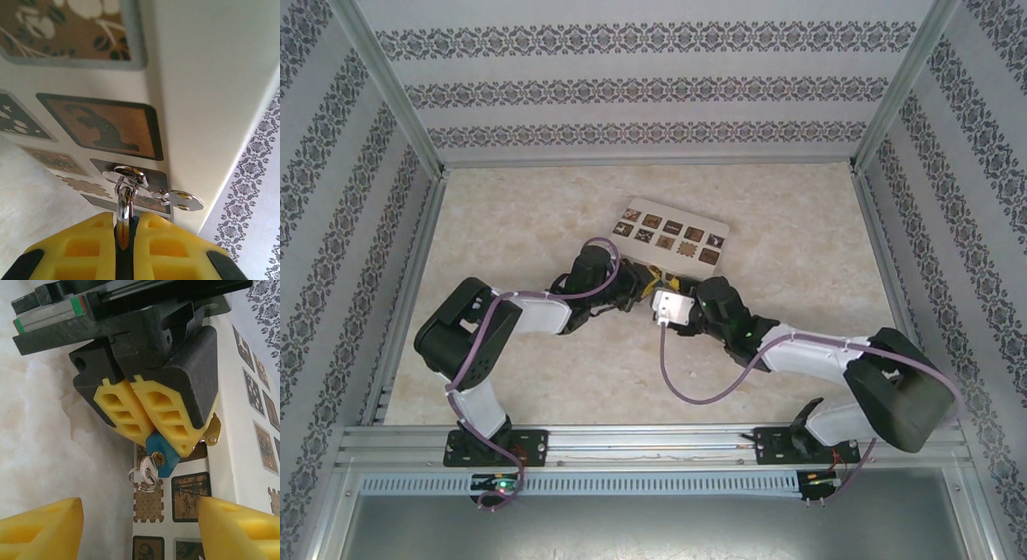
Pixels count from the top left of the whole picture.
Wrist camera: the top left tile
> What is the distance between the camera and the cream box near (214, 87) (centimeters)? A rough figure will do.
I'd estimate 4 cm.
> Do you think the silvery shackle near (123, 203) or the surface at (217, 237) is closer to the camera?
It's the silvery shackle near (123, 203).
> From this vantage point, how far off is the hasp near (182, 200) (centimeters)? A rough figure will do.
Estimated at 8 cm.
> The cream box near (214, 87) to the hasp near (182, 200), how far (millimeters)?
My estimate is 57 mm.
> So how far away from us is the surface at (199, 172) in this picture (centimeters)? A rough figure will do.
6 cm.
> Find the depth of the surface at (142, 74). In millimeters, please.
The camera is 38 mm from the surface at (142, 74).
